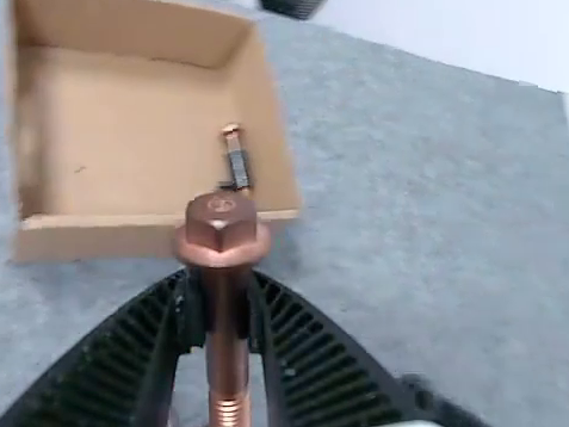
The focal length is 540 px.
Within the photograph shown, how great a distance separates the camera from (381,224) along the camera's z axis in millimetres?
536

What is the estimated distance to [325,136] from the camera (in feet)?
1.83

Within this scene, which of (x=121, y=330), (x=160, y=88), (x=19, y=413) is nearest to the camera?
(x=19, y=413)

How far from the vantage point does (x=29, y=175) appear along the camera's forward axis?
1.271 ft

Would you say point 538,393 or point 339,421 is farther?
point 538,393

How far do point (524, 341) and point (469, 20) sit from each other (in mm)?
514

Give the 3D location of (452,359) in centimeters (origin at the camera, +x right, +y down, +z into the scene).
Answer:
(14.7, 12.8, 49.9)

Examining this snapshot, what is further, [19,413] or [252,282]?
[252,282]

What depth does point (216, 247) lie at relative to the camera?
11.7cm

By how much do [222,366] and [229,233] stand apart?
39mm

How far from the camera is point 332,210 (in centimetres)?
51.5

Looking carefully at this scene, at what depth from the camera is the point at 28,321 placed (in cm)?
34.3

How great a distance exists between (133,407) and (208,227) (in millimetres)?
41

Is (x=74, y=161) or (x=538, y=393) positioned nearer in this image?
(x=74, y=161)

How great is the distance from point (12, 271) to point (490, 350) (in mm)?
418

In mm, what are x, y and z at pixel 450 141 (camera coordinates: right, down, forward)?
(191, -84, 646)

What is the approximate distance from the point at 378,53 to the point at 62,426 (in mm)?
648

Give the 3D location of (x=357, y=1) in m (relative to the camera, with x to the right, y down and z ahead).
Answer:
(0.139, -0.406, 1.041)

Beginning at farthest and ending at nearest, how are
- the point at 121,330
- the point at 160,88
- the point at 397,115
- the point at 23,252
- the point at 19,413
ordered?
the point at 397,115 → the point at 160,88 → the point at 23,252 → the point at 121,330 → the point at 19,413

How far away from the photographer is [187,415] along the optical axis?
36.8cm

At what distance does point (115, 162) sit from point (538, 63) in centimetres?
61.0

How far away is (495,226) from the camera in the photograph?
0.61 m

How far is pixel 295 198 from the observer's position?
1.278 ft
